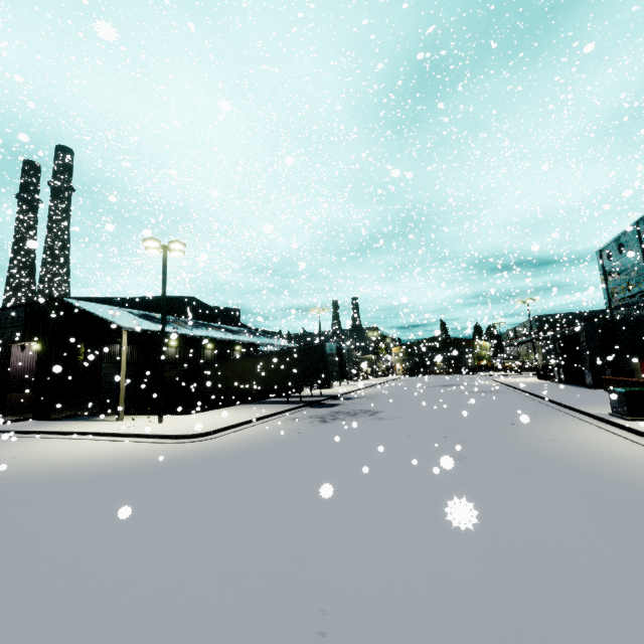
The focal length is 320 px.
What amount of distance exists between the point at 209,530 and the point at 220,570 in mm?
1282

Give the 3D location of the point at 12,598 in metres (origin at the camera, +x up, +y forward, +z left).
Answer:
(-3.46, 4.04, 3.88)

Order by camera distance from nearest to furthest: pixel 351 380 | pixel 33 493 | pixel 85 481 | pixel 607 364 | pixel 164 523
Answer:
pixel 164 523, pixel 33 493, pixel 85 481, pixel 607 364, pixel 351 380

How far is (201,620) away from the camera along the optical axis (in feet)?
11.5

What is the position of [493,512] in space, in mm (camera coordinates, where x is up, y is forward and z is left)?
(-3398, 5738, -3057)

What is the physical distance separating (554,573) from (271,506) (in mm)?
4634

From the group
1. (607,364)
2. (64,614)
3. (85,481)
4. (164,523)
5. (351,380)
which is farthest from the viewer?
(351,380)

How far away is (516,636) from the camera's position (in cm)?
312

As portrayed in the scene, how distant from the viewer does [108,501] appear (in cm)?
710

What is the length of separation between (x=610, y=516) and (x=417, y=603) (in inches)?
163

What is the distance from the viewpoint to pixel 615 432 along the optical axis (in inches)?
434

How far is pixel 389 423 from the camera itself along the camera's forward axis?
15.3 metres

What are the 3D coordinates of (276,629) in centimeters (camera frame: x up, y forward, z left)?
(-320, 335, 48)

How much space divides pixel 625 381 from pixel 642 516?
766 inches

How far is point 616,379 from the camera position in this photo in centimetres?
2055

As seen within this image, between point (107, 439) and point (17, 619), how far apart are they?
12246 mm

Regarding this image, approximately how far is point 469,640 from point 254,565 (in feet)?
9.06

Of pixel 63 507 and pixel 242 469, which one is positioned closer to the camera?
pixel 63 507

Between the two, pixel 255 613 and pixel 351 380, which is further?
pixel 351 380

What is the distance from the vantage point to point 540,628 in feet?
10.5

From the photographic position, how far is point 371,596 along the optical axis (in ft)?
12.4

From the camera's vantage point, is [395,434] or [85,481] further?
[395,434]

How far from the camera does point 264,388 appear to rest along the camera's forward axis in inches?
960
